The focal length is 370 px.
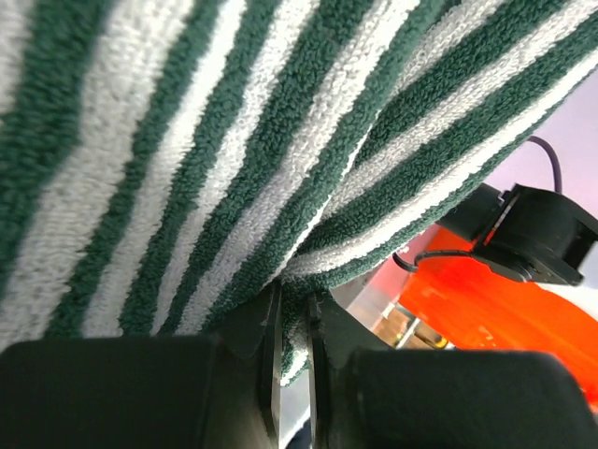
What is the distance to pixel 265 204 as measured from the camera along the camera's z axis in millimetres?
103

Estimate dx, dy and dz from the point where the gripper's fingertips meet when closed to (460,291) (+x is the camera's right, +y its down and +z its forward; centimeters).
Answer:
(30.9, 10.3, 54.8)

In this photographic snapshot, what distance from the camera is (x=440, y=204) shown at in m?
0.123

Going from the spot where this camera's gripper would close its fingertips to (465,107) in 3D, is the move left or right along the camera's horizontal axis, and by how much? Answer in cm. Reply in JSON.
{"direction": "right", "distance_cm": 5.2}

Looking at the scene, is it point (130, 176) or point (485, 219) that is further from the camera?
point (485, 219)

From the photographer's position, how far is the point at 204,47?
7.3 centimetres

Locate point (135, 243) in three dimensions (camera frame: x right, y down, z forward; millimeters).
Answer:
(-41, 4, 91)

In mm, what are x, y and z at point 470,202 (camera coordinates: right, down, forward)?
(171, -26, 365)

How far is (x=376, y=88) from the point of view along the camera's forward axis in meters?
0.094

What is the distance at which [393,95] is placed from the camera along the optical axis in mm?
111

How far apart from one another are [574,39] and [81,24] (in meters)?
0.127

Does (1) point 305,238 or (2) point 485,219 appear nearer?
(1) point 305,238

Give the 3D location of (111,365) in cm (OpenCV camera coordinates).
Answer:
(-1.7, 1.2, 3.2)

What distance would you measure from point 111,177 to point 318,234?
6.5cm

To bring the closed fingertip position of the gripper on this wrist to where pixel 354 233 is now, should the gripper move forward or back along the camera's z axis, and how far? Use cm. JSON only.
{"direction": "back", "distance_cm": 3.0}

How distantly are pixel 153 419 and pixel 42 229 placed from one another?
0.058 m

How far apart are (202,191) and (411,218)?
6.9 cm

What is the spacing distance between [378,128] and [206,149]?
56 mm

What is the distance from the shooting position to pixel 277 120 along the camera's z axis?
92mm

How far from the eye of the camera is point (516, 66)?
0.106m

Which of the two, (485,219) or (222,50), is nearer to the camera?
(222,50)

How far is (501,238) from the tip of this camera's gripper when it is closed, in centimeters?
27.3

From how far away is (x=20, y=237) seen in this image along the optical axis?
71mm

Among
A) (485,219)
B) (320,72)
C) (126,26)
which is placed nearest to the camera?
(126,26)

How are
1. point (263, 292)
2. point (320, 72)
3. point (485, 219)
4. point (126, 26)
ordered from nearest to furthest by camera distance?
1. point (126, 26)
2. point (320, 72)
3. point (263, 292)
4. point (485, 219)

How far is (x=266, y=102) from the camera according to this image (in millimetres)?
90
